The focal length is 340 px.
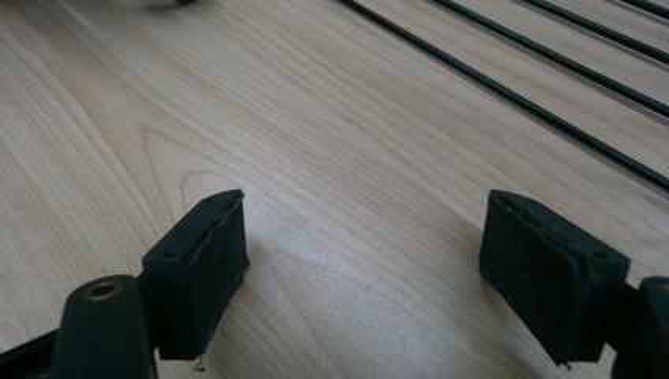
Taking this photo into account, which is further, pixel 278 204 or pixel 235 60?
pixel 235 60

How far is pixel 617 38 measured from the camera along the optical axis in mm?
152

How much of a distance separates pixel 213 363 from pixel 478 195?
0.095m

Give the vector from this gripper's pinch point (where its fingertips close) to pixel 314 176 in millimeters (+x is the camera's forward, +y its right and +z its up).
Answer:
(6, -15, 11)

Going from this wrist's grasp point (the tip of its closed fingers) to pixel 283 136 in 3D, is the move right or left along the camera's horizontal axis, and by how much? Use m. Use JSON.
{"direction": "left", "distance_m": 0.028}

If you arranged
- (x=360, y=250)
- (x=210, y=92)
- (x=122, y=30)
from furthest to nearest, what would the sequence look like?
(x=122, y=30) → (x=210, y=92) → (x=360, y=250)

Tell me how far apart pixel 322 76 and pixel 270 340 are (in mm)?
102

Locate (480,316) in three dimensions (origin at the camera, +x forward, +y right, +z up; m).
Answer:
(0.095, 0.041, -0.035)

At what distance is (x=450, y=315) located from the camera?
95 mm

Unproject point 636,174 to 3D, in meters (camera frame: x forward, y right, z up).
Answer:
(0.118, 0.105, 0.005)

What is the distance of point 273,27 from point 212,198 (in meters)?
0.109

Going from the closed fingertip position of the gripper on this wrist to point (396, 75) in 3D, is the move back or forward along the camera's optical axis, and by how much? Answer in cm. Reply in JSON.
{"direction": "forward", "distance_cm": 3.0}

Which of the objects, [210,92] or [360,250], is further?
[210,92]

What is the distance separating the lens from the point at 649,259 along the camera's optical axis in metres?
0.103

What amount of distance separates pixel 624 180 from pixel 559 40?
2.91 inches

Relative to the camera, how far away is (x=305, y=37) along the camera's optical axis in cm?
15.6

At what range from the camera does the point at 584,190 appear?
0.115 metres

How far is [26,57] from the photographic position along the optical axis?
15.5 cm

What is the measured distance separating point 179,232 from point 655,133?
0.537 ft

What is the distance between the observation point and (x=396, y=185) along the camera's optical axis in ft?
0.381

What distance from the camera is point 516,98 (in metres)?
0.135

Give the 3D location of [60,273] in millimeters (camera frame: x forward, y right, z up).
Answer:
(104, -83, -26)

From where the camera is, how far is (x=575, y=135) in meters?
0.126

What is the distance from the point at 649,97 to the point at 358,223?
12.9cm

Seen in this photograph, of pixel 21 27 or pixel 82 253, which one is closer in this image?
pixel 82 253

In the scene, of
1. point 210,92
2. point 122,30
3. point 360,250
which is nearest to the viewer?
point 360,250

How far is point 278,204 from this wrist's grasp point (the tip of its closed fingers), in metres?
0.027
